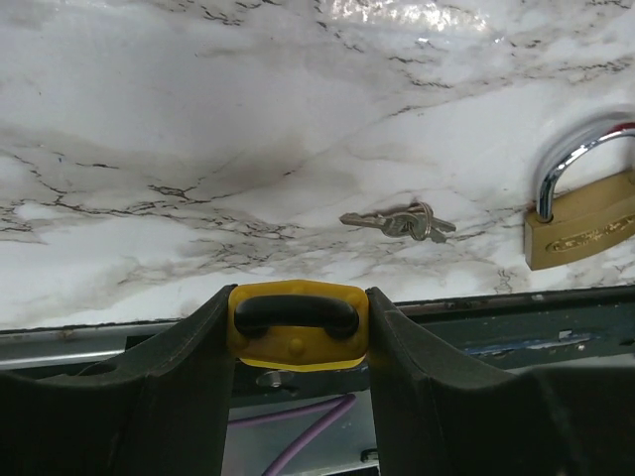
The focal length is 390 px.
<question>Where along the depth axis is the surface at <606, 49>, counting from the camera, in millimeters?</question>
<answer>Around 147 mm.</answer>
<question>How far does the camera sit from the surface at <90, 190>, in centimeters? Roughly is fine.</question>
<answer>Around 15 cm.</answer>
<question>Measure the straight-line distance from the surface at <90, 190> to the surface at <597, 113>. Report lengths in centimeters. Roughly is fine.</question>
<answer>Around 22 cm.</answer>
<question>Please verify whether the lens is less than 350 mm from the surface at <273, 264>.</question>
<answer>Yes.</answer>
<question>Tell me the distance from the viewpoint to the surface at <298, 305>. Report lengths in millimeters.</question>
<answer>Around 114 mm.</answer>
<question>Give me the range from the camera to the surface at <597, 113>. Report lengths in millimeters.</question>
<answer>Around 171 mm.</answer>
